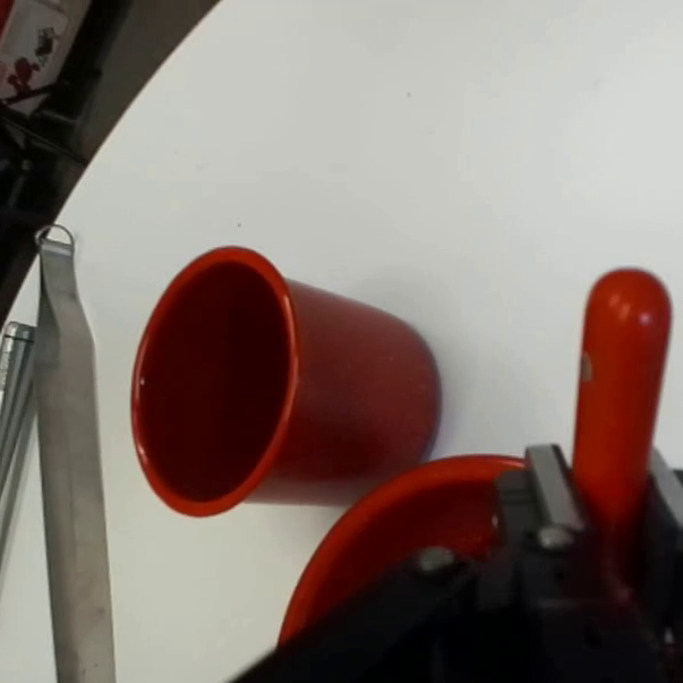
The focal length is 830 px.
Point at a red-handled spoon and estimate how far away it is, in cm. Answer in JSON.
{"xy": [624, 368], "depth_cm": 13.7}
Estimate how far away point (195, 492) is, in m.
0.293
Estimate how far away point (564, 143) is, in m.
0.297
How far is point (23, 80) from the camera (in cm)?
231.5
